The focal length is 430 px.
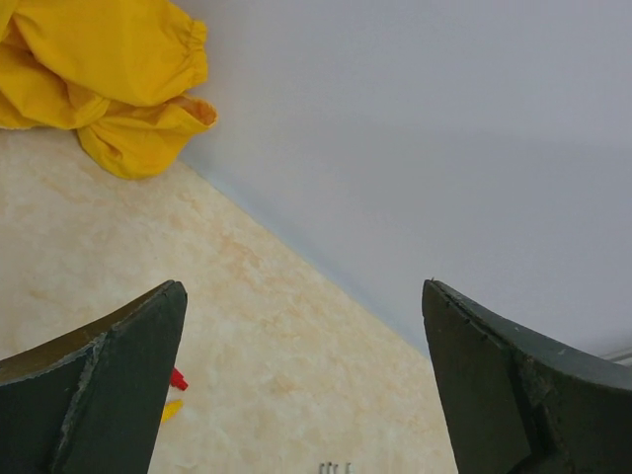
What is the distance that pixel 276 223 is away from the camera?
736mm

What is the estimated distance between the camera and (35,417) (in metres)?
0.07

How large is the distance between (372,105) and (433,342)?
497 mm

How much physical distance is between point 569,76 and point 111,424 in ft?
2.04

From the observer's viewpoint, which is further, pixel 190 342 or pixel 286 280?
pixel 286 280

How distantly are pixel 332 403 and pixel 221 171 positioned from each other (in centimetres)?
39.9

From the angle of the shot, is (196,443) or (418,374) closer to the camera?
(196,443)

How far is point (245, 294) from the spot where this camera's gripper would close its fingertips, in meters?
0.48

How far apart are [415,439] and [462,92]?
0.57m

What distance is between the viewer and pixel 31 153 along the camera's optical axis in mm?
470

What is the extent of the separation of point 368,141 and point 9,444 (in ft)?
1.97

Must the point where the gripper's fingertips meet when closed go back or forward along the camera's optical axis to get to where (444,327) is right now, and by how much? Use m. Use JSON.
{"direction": "back", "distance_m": 0.021}

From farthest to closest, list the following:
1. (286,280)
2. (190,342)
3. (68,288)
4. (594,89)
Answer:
(286,280) → (594,89) → (190,342) → (68,288)

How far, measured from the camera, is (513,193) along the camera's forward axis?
0.65 metres

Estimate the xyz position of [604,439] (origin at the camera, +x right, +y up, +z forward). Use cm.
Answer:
(4.2, -2.9, 6.2)

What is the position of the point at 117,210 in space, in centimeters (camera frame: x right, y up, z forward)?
(-24.7, 3.2, 52.0)

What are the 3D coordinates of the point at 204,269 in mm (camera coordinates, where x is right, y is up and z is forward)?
(-153, -44, 582)

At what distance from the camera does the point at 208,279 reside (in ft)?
1.90

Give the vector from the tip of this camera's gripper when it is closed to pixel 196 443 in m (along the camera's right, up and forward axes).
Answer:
(-0.124, -0.203, 0.302)

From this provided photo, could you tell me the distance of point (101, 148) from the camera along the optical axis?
0.52 m

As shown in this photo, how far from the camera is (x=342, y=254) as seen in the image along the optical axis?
770mm

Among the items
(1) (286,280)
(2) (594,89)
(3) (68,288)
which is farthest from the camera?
(1) (286,280)

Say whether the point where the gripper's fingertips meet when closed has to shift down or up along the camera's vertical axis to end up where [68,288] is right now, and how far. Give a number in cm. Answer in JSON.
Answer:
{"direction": "down", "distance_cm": 3.4}

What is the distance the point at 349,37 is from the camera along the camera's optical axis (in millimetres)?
532

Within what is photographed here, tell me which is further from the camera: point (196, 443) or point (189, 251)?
point (189, 251)

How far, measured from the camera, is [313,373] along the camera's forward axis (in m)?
0.64

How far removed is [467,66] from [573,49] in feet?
0.40
